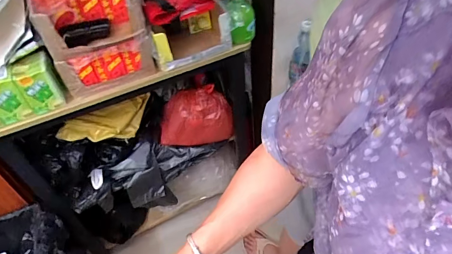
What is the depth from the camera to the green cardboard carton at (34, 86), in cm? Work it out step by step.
Opposite edges: (25, 57), (51, 111)
Actual size parallel to the image plane ≈ 13.3 cm
Size in pixels = √((51 - 25)² + (111 - 57)²) = 60 px
Focal length ≈ 330 px
Depth = focal length × actual size / size in pixels = 330 × 13.3 / 60 = 73.2 cm
